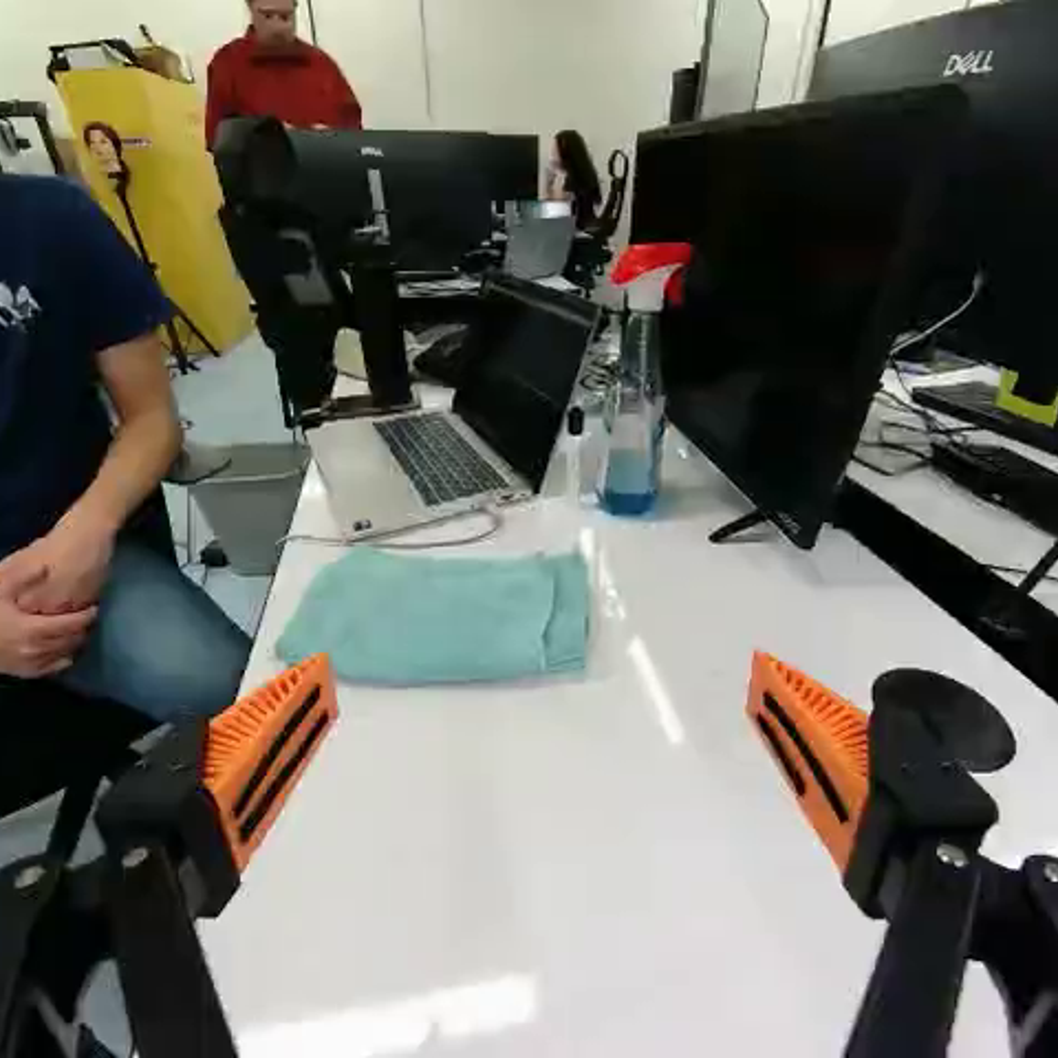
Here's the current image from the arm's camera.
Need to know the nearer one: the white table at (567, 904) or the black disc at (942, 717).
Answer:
The white table
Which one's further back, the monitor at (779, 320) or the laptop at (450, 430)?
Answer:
The laptop
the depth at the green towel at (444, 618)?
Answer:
Roughly 42.8 cm
